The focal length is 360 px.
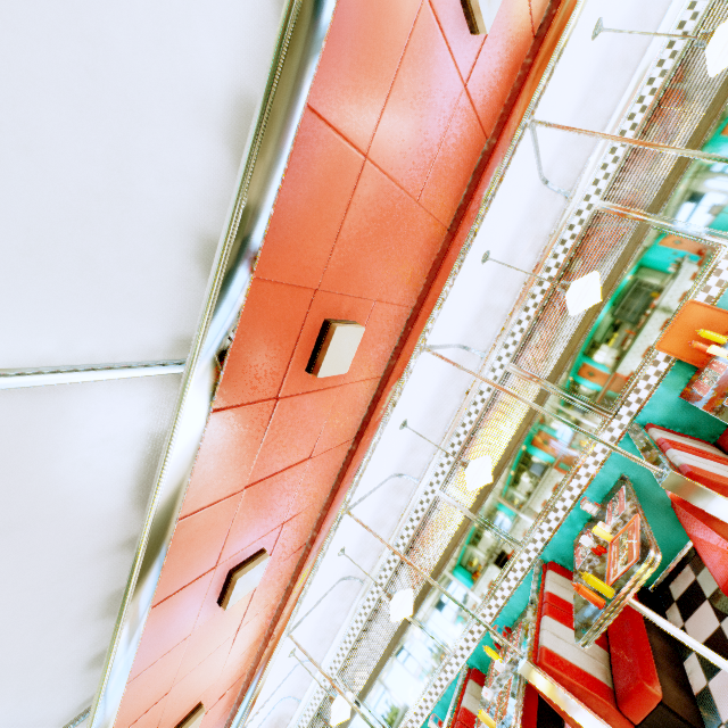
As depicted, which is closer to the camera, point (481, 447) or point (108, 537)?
point (108, 537)

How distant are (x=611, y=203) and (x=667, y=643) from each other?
4312mm

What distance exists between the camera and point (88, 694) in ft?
5.90

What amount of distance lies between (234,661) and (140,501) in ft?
11.5

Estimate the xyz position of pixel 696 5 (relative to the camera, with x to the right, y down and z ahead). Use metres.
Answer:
(3.19, -3.45, 3.49)

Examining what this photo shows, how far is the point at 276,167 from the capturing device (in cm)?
112

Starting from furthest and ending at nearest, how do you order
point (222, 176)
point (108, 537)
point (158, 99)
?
point (108, 537), point (222, 176), point (158, 99)

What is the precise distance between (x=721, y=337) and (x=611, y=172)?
6.55ft

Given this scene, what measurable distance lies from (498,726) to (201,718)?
9.19ft

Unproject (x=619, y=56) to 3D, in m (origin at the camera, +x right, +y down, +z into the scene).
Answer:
(2.57, -3.10, 3.66)

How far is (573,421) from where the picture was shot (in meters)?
4.26

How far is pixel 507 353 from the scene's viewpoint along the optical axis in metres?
4.53

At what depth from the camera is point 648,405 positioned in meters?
3.88

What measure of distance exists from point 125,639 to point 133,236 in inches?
71.4

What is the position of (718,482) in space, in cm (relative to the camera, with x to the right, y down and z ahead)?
(237, 79, 243)

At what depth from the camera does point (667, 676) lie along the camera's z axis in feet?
9.57

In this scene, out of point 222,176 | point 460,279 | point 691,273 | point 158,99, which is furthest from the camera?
point 691,273

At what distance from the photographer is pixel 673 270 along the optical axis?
147 inches

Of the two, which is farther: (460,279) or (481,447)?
(481,447)

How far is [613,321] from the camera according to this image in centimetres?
401

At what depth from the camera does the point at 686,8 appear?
3521 millimetres

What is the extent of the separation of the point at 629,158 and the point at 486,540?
189 inches
